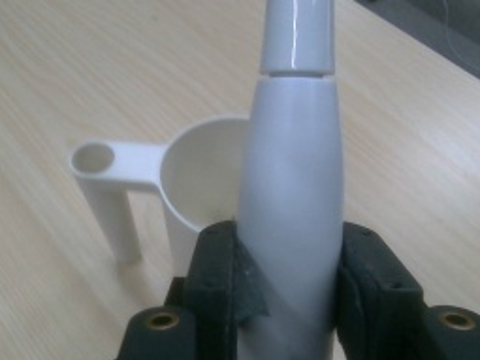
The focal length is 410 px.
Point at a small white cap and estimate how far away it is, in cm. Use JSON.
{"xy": [298, 29], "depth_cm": 8.4}
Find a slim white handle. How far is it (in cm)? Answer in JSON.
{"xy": [115, 166], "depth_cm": 18.9}
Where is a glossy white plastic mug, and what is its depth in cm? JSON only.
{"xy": [187, 170], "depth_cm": 22.1}
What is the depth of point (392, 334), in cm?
7.3
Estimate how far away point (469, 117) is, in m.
0.380
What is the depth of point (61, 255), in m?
0.271
